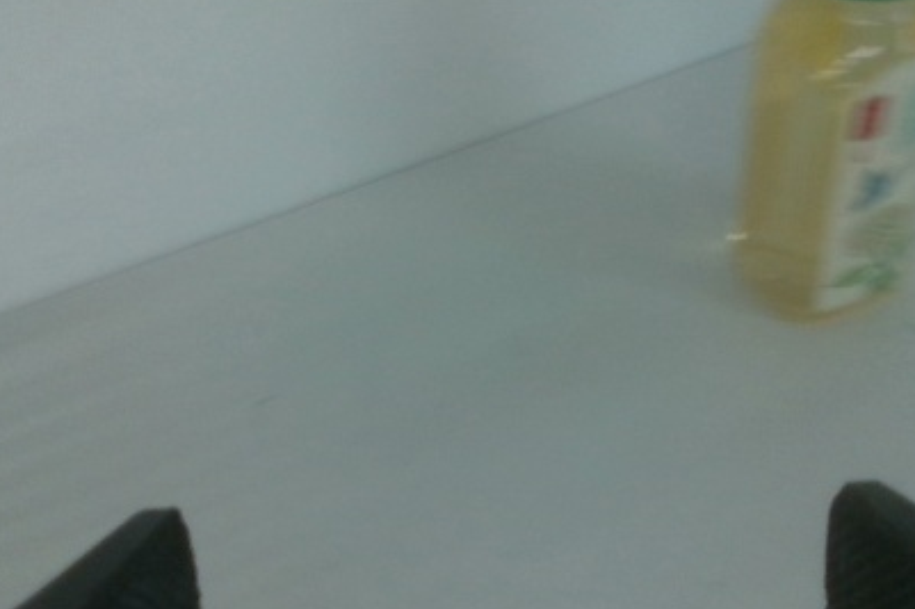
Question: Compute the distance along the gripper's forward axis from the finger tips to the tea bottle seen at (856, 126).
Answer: 25.6 centimeters.

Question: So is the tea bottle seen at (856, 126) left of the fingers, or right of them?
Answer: Right.

